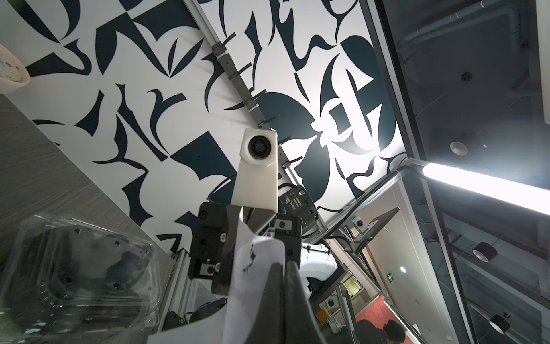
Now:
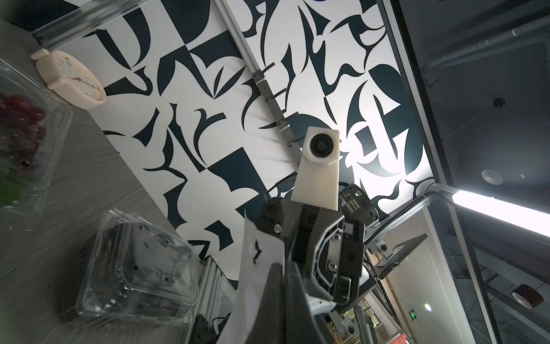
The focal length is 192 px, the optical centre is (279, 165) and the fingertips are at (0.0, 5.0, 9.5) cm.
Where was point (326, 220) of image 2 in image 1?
[258, 222]
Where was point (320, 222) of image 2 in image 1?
[253, 223]
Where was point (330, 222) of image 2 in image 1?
[262, 223]
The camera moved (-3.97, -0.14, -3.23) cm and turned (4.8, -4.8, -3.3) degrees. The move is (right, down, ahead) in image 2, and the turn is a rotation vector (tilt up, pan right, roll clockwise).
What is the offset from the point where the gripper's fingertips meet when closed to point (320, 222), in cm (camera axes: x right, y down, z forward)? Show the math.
Same point in image 1: (253, 223)
Lens distortion: small
With the camera's turn undone = (253, 223) rotated by (-4.8, 4.8, 3.3) degrees = (265, 239)
Parallax in x = 265 − 320 = -55 px
Pixels from centre = 265 − 279 = -14 px
Depth = (focal length × move right − pixels from centre × move ahead) / parallax = (192 × (-3.97) − (-14) × (-3.23)) / (-55) = (-762.24 − 45.22) / (-55) = -807.46 / (-55) = 14.7 cm
Right of the camera ≈ 3.1 cm
Down from the camera ≈ 4.0 cm
From the fingertips = (right, down, depth) − fingertips = (3.1, 4.0, 14.7) − (0.0, 5.0, 9.5) = (3.1, -1.0, 5.2) cm
Would closing now pinch that exact spot? no
